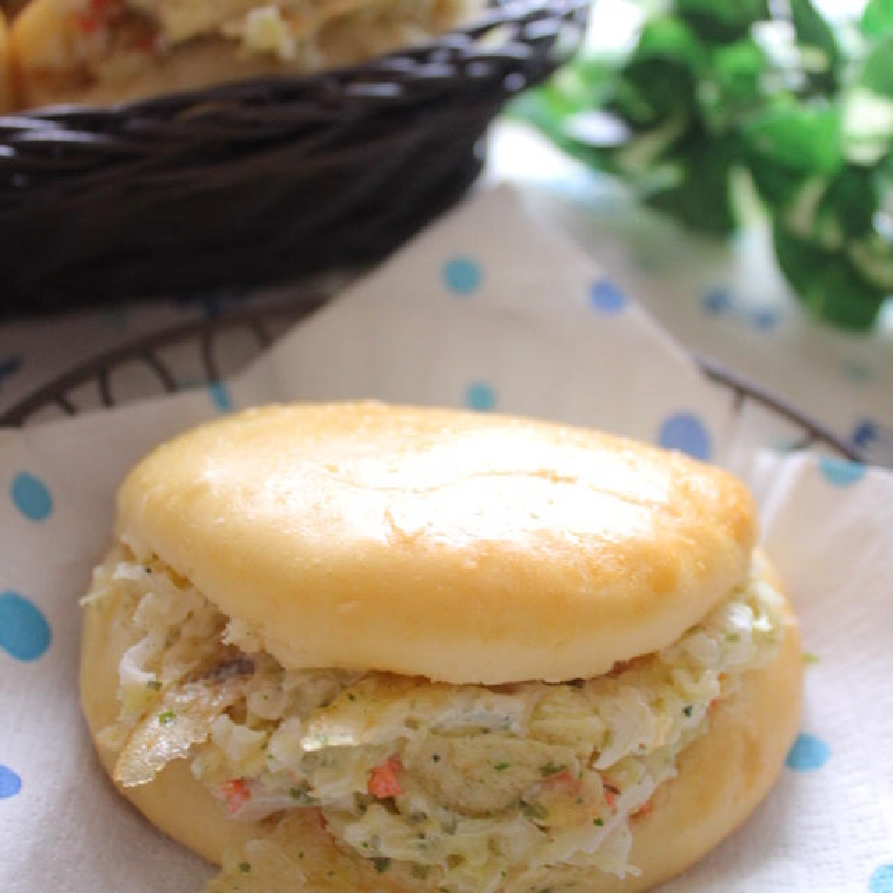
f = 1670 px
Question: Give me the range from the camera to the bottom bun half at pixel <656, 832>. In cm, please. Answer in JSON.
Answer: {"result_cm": 23.0}

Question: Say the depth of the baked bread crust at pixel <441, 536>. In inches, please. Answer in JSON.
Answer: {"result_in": 8.8}

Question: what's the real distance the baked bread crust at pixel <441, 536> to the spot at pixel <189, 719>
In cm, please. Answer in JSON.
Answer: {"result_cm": 4.1}

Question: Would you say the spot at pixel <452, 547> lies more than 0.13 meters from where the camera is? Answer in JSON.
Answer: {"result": true}

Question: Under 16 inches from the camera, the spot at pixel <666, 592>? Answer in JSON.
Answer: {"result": true}

